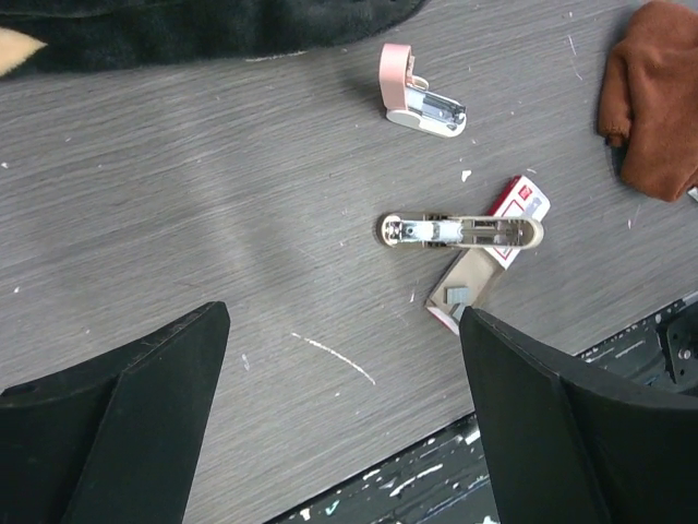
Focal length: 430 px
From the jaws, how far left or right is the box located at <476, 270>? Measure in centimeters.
Right: 10 centimeters.
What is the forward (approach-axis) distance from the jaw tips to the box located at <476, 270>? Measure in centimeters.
14 centimeters.
